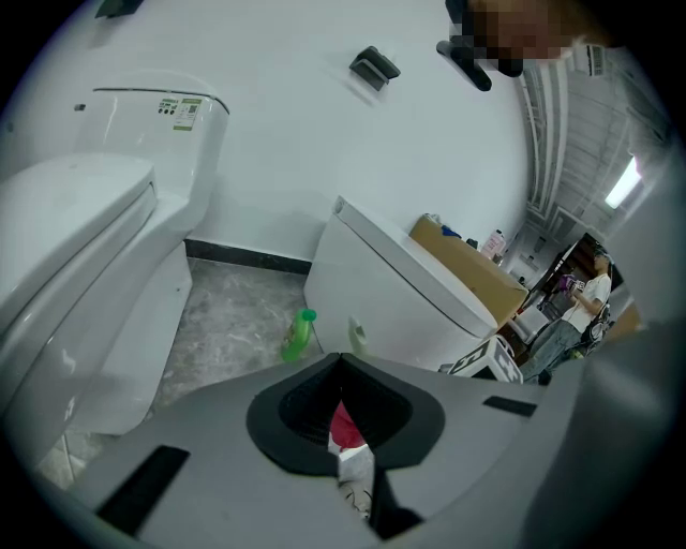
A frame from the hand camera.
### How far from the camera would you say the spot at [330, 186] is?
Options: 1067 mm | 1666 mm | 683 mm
683 mm

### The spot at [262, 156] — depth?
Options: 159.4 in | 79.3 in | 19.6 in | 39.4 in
19.6 in

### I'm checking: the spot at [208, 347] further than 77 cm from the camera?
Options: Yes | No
No

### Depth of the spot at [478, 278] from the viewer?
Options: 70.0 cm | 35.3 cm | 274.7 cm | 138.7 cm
70.0 cm

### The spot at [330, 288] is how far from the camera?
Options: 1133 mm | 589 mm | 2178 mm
589 mm

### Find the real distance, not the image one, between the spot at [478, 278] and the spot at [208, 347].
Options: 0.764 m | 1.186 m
1.186 m

